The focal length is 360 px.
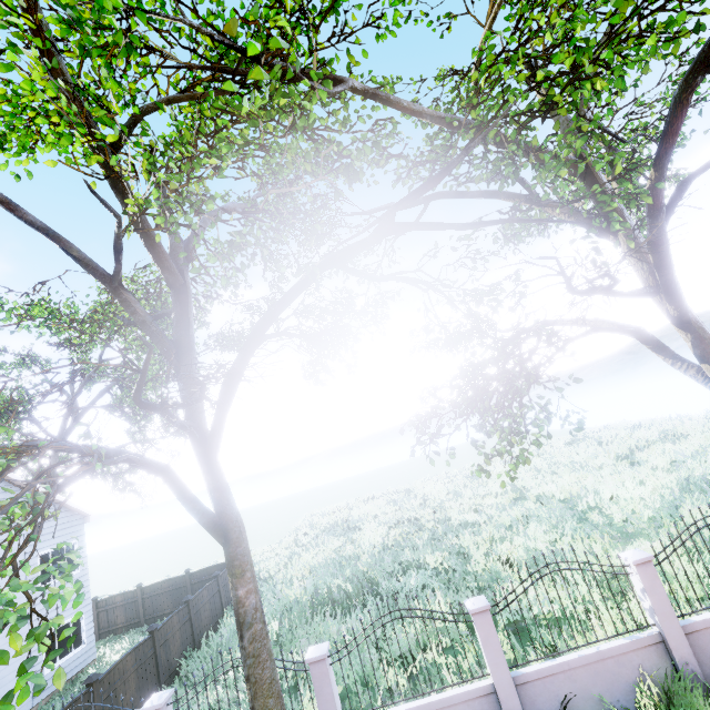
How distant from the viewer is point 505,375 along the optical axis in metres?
7.29

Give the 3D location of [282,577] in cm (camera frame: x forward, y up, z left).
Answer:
(1883, -1180, 385)

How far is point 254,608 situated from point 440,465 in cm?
4791

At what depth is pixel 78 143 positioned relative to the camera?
407 centimetres

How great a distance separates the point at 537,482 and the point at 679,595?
15.5 m

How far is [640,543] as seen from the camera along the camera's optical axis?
1194cm

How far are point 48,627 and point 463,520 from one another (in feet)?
66.7

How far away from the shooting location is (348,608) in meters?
13.2

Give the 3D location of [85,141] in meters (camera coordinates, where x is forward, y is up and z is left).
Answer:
(4.30, 2.59, 3.26)

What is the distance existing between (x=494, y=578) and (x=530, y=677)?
262 inches

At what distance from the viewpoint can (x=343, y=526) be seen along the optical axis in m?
28.3

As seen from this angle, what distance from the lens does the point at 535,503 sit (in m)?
21.0

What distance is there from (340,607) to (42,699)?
11.6 m

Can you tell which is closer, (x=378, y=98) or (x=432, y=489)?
(x=378, y=98)

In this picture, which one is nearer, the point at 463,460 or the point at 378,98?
the point at 378,98

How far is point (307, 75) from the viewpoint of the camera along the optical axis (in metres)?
6.62

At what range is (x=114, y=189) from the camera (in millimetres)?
6148

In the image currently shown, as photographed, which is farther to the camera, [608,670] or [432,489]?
[432,489]

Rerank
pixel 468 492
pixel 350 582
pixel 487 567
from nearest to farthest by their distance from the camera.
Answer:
pixel 487 567 < pixel 350 582 < pixel 468 492

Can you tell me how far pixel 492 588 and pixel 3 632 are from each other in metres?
17.4

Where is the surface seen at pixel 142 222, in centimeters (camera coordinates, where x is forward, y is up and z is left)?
(655, 245, 392)

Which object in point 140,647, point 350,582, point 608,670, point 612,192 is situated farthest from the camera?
point 350,582

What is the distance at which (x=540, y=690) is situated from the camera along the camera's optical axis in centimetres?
664
